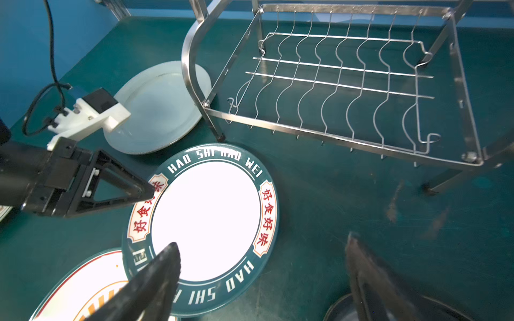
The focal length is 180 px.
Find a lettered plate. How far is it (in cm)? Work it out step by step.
Location: (211, 210)
Edges: (149, 180), (259, 274)
Span in pixels = √((259 - 149)² + (274 - 180)²) = 145 px
Real span ≈ 19.5 cm
Depth = focal length × real span / span in pixels = 180 × 19.5 / 145 = 24.2 cm
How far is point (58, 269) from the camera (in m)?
0.260
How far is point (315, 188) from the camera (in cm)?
25.9
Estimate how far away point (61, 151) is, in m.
0.177
